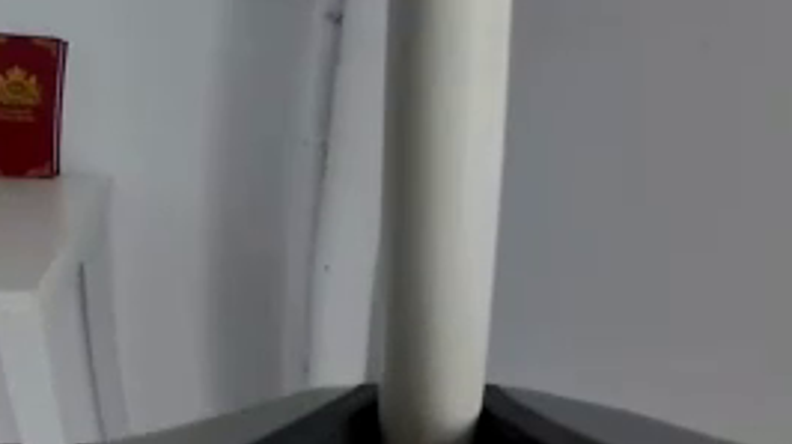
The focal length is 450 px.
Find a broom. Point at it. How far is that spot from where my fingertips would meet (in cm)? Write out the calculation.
Where the fingertips would meet: at (405, 384), depth ~ 10.7 cm
Broom: at (448, 16), depth ~ 7.4 cm
Ahead = object depth - fingertip depth = 7.4 - 10.7 = -3.3 cm
Right of the fingertips ~ 0.9 cm
Down from the fingertips ~ -8.0 cm
Straight-line distance = sqrt(ahead**2 + right**2 + down**2) = sqrt((-3.3)**2 + 0.9**2 + (-8.0)**2) = 8.7 cm
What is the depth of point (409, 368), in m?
0.09
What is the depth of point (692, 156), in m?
0.41
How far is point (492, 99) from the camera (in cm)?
7.8
